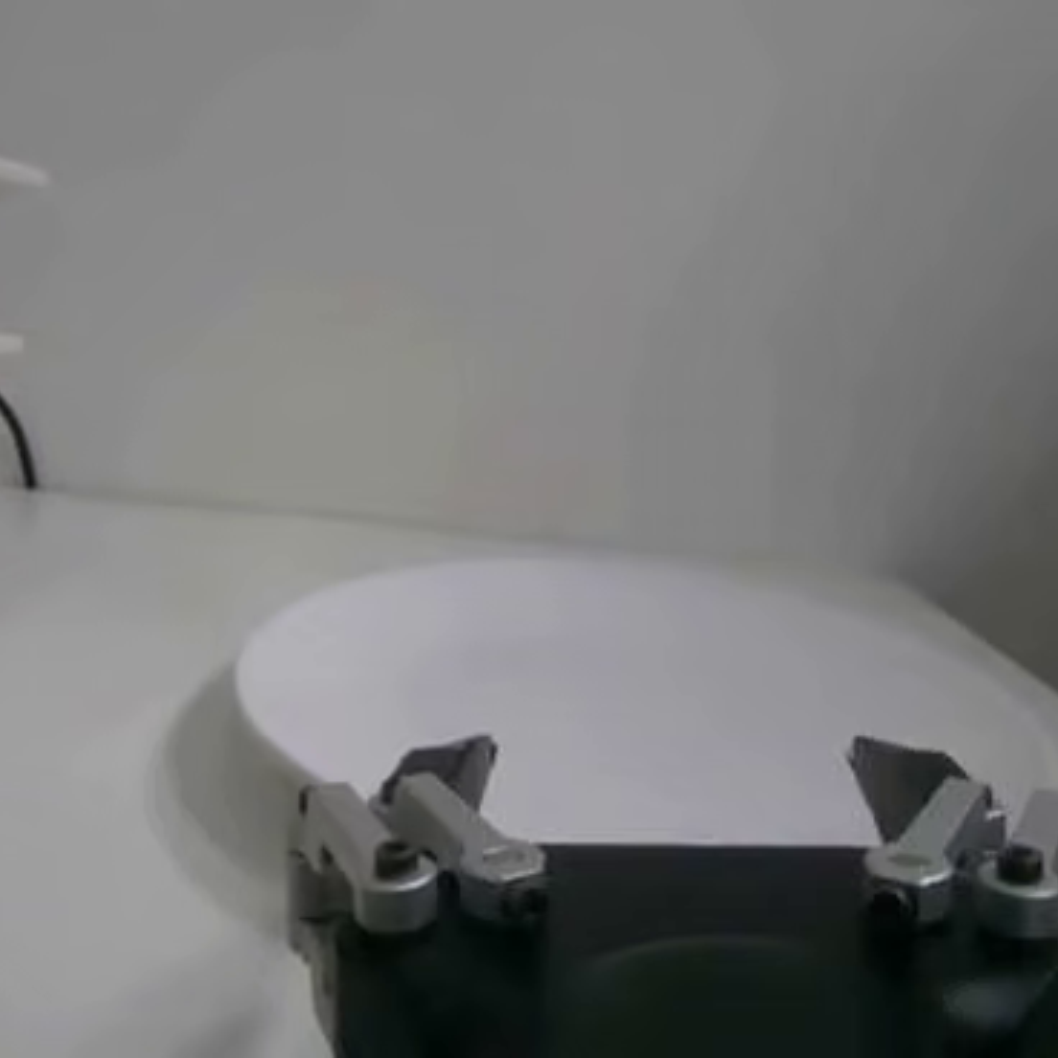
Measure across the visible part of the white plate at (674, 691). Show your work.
Real size ~ 30.7 cm
Opposite edges: (239, 694), (1024, 709)
Size in the image = sqrt((1024 - 239)**2 + (709 - 694)**2) = 785 px
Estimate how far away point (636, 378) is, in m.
0.711
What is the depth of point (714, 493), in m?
0.740
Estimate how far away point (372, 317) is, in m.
0.675
